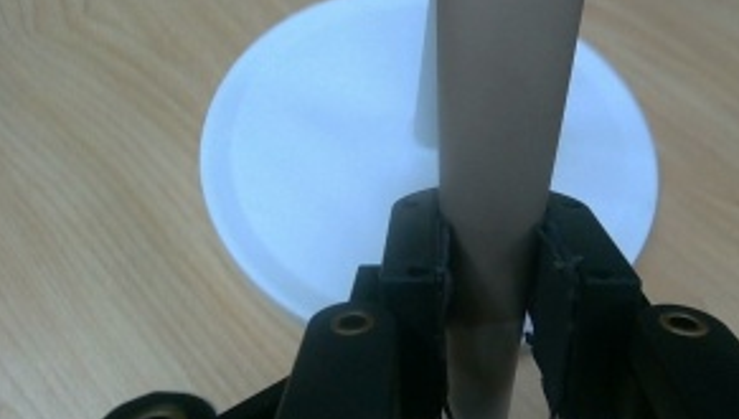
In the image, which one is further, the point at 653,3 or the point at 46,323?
the point at 653,3

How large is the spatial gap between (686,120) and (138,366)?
10.97 inches

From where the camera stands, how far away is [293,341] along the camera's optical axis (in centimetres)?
21.9

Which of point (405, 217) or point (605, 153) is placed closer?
point (405, 217)

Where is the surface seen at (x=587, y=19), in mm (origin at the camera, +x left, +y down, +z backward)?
(-129, -113, -315)

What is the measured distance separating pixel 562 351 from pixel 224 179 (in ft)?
0.641

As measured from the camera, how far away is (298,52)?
0.938ft

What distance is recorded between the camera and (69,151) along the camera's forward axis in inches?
10.66

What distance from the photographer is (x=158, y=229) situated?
24.7 cm

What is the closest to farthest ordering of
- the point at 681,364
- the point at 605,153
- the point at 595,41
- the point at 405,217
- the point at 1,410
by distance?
the point at 681,364 → the point at 405,217 → the point at 1,410 → the point at 605,153 → the point at 595,41

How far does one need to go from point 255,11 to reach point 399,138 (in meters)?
0.127

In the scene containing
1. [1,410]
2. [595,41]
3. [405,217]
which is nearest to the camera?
[405,217]

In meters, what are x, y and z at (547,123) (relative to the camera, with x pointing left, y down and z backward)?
(-0.024, -0.012, -0.073)

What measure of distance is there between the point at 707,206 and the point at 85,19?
338 millimetres

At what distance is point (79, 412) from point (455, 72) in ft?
0.652

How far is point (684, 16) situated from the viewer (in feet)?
1.032

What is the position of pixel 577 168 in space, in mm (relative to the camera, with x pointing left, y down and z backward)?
(-96, -19, -247)

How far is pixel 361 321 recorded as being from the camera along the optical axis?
2.88 inches

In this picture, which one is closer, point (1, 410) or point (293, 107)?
point (1, 410)

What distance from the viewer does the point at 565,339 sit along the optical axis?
7.5 cm

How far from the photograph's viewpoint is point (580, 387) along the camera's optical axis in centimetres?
7.6

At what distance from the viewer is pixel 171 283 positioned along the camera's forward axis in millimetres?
233

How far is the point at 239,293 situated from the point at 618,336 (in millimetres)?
180
